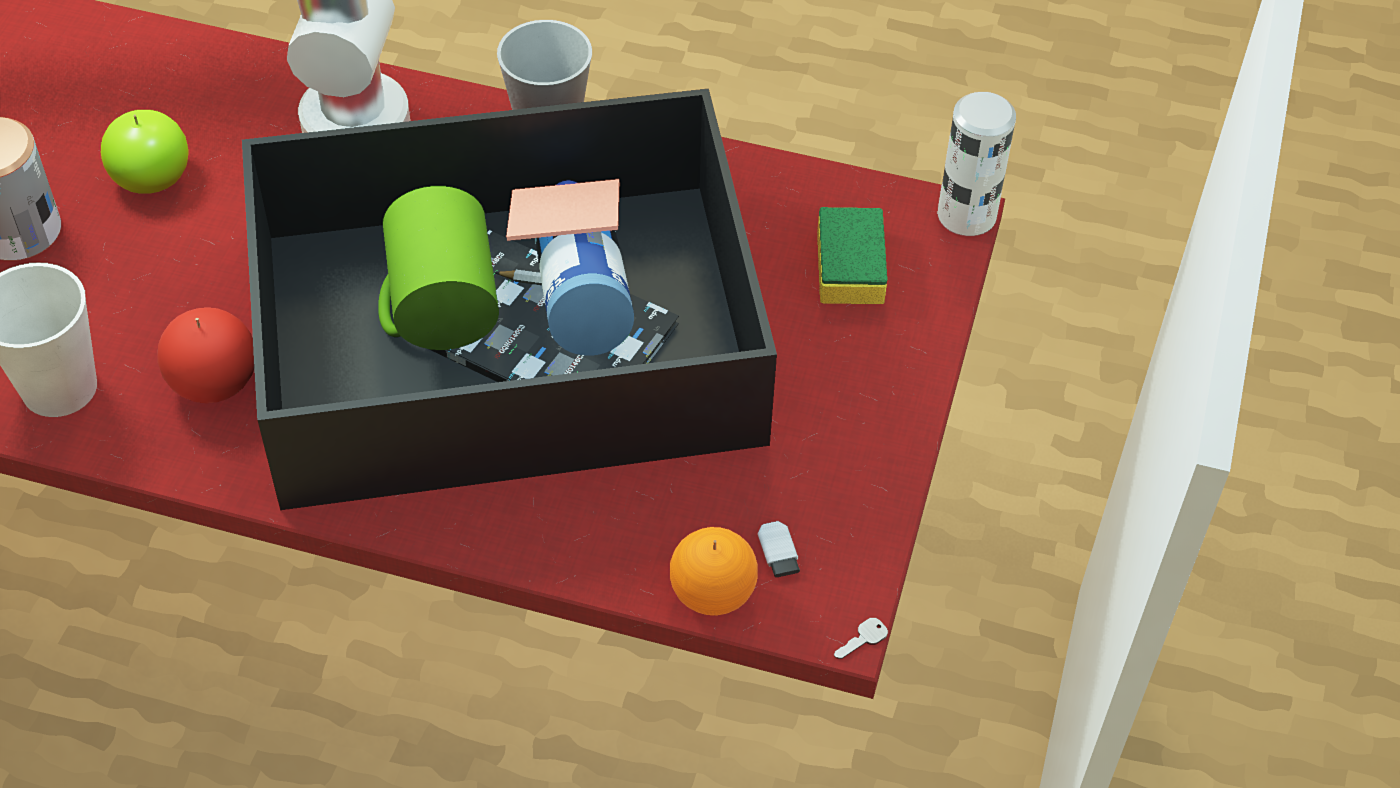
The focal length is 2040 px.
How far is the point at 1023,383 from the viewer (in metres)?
2.505

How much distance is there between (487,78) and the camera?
2.815 metres

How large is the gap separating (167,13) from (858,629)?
173.1cm

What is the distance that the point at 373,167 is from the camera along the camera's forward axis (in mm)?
1763

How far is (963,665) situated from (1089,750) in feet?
2.302

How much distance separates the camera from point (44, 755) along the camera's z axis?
85.45 inches

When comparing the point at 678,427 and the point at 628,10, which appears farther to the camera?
the point at 628,10

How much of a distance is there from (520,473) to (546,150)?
307mm

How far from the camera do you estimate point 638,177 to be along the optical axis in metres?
1.831

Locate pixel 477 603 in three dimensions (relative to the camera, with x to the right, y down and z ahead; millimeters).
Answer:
(-250, 236, 2296)

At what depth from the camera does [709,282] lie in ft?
5.865

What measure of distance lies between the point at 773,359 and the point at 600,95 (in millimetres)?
1280

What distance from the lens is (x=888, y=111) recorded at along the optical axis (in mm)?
2790

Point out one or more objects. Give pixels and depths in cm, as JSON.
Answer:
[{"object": "cup", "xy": [544, 64], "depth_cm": 189.6}]

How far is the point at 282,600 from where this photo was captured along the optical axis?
2.294 meters

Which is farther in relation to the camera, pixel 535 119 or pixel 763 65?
pixel 763 65

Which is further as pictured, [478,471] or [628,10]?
[628,10]

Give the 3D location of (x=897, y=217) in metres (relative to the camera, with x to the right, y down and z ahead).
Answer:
(0.178, -0.159, 1.843)
